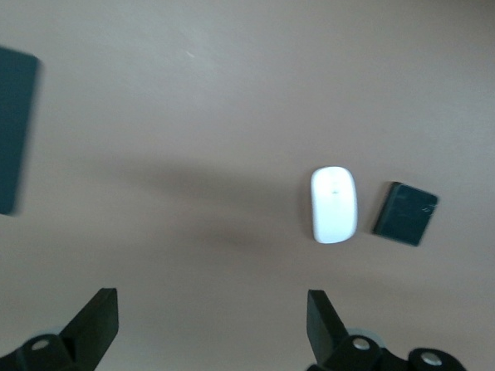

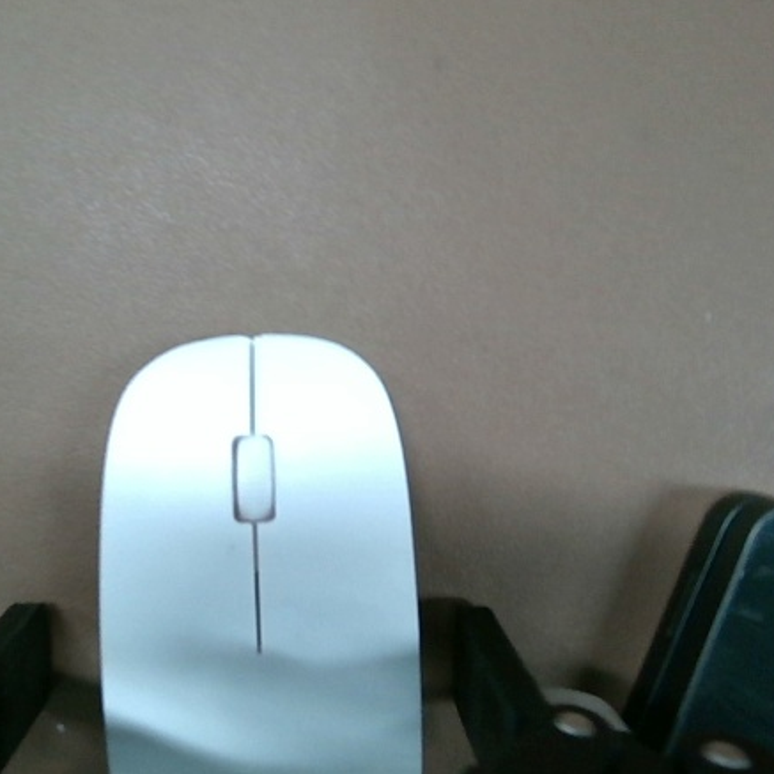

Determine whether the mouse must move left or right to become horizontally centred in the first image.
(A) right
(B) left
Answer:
(B) left
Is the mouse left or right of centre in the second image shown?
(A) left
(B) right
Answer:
(A) left
